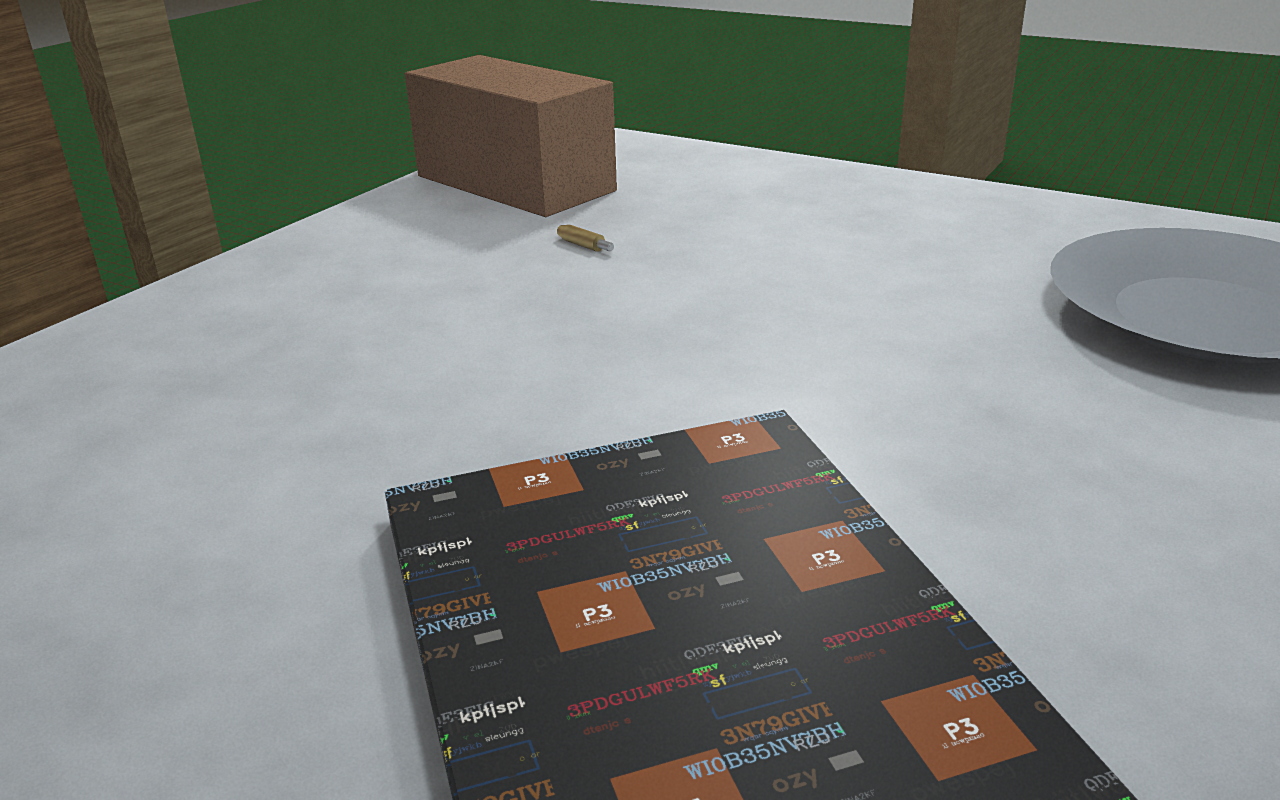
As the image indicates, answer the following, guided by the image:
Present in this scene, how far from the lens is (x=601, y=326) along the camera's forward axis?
56.8 cm

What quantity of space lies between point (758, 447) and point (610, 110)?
369 millimetres

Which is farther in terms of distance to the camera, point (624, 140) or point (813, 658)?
point (624, 140)

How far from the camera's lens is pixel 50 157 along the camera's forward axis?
1.77 metres

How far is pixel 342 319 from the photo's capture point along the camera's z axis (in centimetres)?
58.4

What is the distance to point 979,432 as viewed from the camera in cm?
46.7

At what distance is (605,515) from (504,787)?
0.12 metres

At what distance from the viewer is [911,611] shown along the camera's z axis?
0.34 meters

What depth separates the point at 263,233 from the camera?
272.6 cm

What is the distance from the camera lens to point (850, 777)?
0.944ft

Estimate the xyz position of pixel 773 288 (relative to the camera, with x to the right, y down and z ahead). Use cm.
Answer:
(7.5, -6.3, 60.4)

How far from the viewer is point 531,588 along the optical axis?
0.36 meters

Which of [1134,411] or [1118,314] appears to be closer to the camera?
[1134,411]

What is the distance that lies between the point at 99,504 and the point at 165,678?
0.12 meters

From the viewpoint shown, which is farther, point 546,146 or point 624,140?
point 624,140

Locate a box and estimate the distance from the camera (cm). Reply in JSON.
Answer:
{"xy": [514, 132], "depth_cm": 70.0}

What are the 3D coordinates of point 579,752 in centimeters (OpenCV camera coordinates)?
(-1.7, 9.8, 29.8)

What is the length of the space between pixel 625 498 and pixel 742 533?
4.8cm
